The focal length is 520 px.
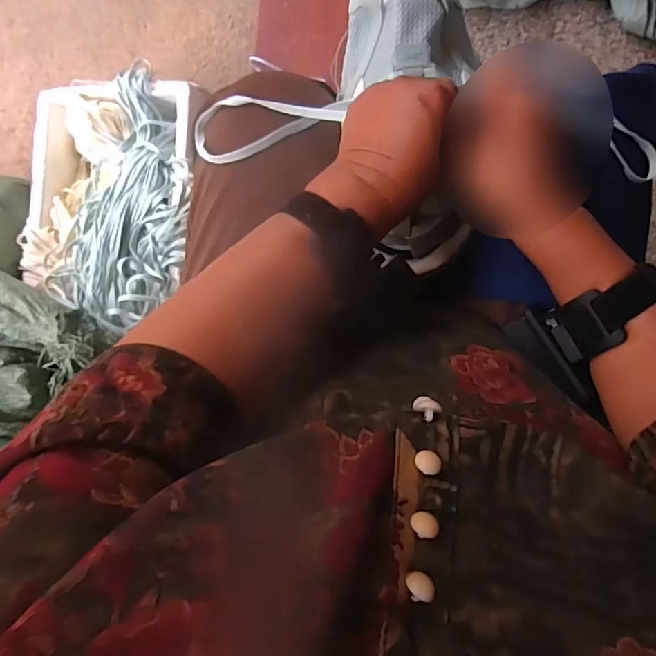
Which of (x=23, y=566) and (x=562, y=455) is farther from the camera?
(x=562, y=455)

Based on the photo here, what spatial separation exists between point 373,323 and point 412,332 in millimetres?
28

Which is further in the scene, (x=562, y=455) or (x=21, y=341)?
(x=21, y=341)

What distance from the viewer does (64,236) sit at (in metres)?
0.784

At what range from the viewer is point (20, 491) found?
8.83 inches

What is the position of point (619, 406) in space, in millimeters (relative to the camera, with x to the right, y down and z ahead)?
(168, 44, 295)

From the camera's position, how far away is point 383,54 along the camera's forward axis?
39.3 cm

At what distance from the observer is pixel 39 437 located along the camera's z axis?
0.783ft

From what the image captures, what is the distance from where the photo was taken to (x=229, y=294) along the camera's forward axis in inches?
11.58

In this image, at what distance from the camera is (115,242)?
0.712m

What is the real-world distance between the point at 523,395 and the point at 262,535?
0.637ft

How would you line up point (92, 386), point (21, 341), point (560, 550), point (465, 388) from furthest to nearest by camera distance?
point (21, 341), point (465, 388), point (92, 386), point (560, 550)

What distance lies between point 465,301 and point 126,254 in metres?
0.507

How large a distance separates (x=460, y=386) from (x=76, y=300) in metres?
0.616

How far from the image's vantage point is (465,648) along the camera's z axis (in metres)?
0.183

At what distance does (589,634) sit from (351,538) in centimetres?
8.7

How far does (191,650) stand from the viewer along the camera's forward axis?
0.541 feet

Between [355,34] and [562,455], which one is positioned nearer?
[562,455]

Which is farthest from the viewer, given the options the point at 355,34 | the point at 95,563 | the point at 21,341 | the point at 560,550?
the point at 21,341

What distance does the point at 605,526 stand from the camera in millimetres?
196

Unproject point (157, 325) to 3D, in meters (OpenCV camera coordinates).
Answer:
(-0.092, -0.002, 0.286)

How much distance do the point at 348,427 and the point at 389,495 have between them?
41 mm

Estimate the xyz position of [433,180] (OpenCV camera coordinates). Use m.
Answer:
(0.072, -0.101, 0.338)
